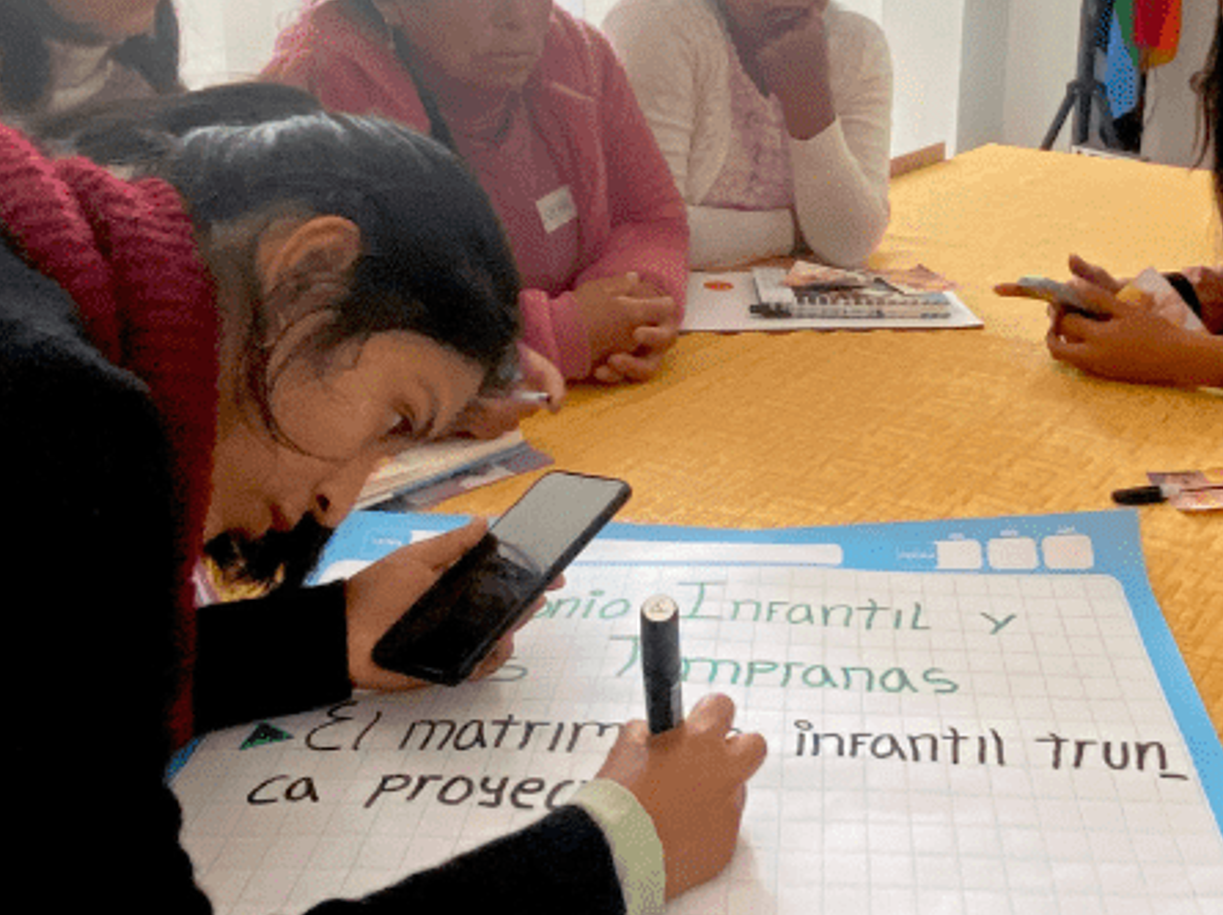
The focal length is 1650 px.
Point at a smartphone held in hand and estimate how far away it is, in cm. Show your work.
Pixel: (498, 578)
Edge pixels: (394, 671), (611, 479)
Size in the image = sqrt((611 - 394)^2 + (671 - 479)^2) = 290 px
True size: about 16.8 cm
Depth = focal length * true size / size in the image = 1650 * 16.8 / 290 = 95.6 cm
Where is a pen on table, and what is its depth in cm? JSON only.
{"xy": [1183, 490], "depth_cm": 117.1}
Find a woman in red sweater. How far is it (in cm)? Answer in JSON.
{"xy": [501, 89], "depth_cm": 176.5}
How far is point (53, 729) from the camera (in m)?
0.680
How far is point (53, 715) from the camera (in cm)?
68.0
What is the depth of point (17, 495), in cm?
68.0
